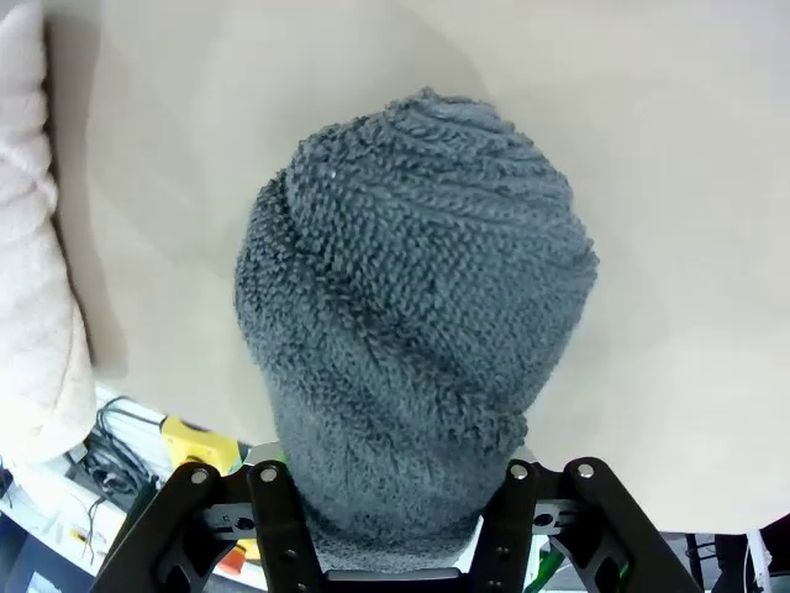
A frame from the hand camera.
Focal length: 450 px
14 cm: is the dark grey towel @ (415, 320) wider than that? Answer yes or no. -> No.
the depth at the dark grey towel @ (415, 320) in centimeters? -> About 8.3 cm.
